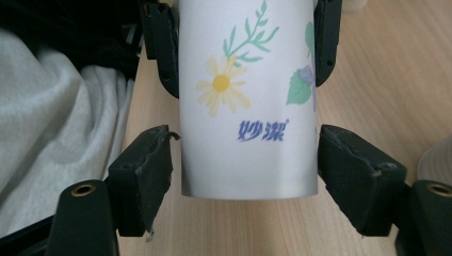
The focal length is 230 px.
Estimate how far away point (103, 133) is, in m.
0.22
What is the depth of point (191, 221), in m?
0.18
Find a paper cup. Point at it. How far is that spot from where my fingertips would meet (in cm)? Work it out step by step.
Where the fingertips would meet: at (243, 141), depth ≈ 11.2 cm
Paper cup: at (246, 82), depth ≈ 7.8 cm
Ahead = object depth - fingertip depth = 7.8 - 11.2 = -3.4 cm
Right of the fingertips ≈ -0.2 cm
Down from the fingertips ≈ -2.2 cm
Straight-line distance = sqrt(ahead^2 + right^2 + down^2) = sqrt((-3.4)^2 + (-0.2)^2 + (-2.2)^2) = 4.1 cm
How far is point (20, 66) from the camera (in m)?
0.21
